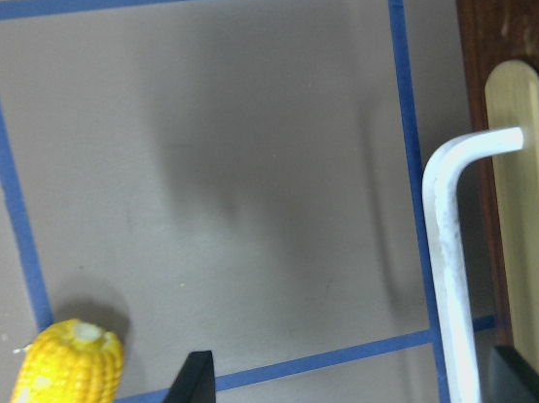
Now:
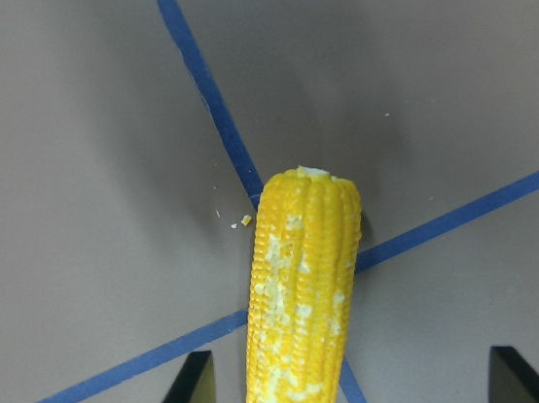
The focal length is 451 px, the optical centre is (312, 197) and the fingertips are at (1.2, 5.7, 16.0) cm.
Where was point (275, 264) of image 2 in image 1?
out of view
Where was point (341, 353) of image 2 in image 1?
out of view
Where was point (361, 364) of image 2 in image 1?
out of view
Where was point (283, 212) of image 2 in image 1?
[38, 370]
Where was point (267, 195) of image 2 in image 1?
[34, 346]
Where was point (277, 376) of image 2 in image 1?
out of view
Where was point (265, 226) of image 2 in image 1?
[23, 375]
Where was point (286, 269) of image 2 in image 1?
out of view
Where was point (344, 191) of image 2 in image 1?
[99, 361]
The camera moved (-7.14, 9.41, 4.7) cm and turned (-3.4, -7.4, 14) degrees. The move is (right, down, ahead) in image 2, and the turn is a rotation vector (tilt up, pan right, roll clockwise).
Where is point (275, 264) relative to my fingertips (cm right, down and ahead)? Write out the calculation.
Same point in image 1: out of view, so can't triangulate
Depth by eye ~ 20.1 cm
Right of the camera = (x - centre x) * depth / focal length = (275 - 312) * 20.1 / 451 = -1.6 cm
Down from the camera = (y - centre y) * depth / focal length = (264 - 197) * 20.1 / 451 = 3.0 cm
From the fingertips = (right, down, depth) - fingertips = (-1.6, 3.0, 20.1) - (1.2, 5.7, 16.0) = (-2.8, -2.7, 4.1) cm
Would closing now pinch that exact spot? no
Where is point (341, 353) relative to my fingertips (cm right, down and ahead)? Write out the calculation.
Same point in image 1: out of view, so can't triangulate
Depth by eye ~ 21.6 cm
Right of the camera = (x - centre x) * depth / focal length = (341 - 312) * 21.6 / 451 = 1.4 cm
Down from the camera = (y - centre y) * depth / focal length = (353 - 197) * 21.6 / 451 = 7.5 cm
From the fingertips = (right, down, depth) - fingertips = (1.4, 7.5, 21.6) - (1.2, 5.7, 16.0) = (0.2, 1.8, 5.6) cm
Would closing now pinch that exact spot? no
